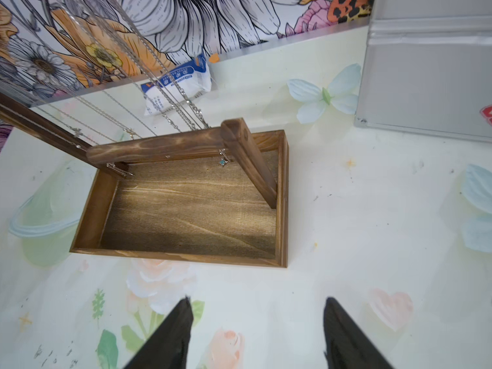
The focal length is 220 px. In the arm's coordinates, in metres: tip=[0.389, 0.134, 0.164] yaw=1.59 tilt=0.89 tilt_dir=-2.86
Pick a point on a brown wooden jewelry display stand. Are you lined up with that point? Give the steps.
Brown wooden jewelry display stand: pixel (196, 211)
Where the gripper would land if lowered straight down: (303, 290)
Error right in the picture ≈ -0.143 m
Error up in the picture ≈ 0.094 m
Picture right, in the arm's axes = (cos(yaw), sin(yaw)) = (cos(1.59), sin(1.59)) = (-0.019, 1.000)
Picture up, in the arm's axes = (-sin(yaw), cos(yaw)) = (-1.000, -0.019)
Move = error right × picture right + error up × picture up = -0.143 × (-0.019, 1.000) + 0.094 × (-1.000, -0.019) = (-0.091, -0.145) m
Goal = tip + move = (0.389, 0.134) + (-0.091, -0.145) = (0.298, -0.011) m
Distance to move = √((-0.091)² + (-0.145)²) = 0.171 m
Lined up (within 0.02 m)? 0.171 ≥ 0.02, so no
